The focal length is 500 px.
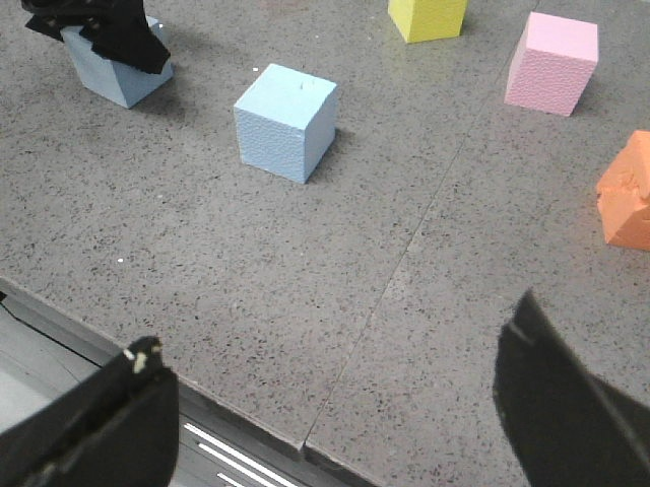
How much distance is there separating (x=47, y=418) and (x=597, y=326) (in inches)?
13.58

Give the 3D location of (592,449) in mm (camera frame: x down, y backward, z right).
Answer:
(33, -77, 41)

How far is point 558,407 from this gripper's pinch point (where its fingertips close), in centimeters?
4.8

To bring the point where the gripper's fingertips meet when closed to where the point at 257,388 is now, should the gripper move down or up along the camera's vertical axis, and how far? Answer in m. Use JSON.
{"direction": "down", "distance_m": 0.063}

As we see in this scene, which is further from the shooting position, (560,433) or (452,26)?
(452,26)

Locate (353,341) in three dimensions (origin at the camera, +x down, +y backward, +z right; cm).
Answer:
(7.1, -32.6, 2.1)

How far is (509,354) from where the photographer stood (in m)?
0.107

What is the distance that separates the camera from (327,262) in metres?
0.362

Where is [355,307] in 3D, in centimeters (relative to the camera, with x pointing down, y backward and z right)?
(5.2, -34.1, 2.3)

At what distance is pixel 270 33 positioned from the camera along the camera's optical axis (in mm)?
537

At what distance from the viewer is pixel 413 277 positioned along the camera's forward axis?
35.6 cm

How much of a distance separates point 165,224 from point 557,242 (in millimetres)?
296

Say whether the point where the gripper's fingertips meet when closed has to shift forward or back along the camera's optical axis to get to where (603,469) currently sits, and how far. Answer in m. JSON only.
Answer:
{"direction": "back", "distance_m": 0.043}

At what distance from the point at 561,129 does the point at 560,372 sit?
16.58 inches

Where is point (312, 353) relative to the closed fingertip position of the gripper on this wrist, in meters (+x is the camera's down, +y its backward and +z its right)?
(0.046, -0.203, -0.009)

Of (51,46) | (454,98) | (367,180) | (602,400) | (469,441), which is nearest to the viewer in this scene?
(602,400)

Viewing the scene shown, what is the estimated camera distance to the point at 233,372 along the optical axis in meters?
0.311

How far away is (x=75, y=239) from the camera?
0.369 m

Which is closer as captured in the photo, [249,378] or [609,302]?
[249,378]

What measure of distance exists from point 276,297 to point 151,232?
11.1 cm

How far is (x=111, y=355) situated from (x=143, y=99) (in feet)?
0.782

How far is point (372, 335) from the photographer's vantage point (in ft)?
1.078

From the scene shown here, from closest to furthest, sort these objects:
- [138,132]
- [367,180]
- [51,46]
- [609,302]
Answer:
[609,302], [367,180], [138,132], [51,46]

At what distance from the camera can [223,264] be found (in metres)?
0.359

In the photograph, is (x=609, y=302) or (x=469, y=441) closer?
(x=469, y=441)

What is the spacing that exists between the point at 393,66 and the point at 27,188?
0.350 meters

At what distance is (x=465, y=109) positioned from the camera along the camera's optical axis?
0.470 m
